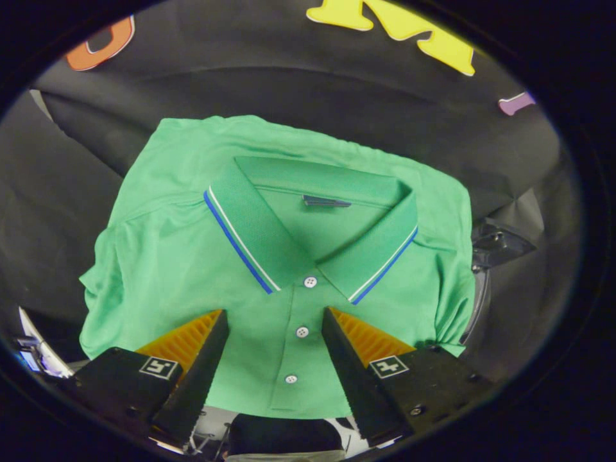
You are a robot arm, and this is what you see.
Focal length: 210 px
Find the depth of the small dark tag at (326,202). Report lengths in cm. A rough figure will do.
14 cm

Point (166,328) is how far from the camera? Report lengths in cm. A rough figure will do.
10 cm

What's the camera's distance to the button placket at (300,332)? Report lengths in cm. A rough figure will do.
12 cm

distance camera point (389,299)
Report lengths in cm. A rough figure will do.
14 cm

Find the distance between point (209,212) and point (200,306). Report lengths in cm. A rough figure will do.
8 cm

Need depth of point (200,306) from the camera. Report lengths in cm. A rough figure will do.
12 cm

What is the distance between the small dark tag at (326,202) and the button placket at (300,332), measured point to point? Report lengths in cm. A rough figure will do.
10 cm

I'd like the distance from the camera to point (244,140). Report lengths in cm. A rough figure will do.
16 cm

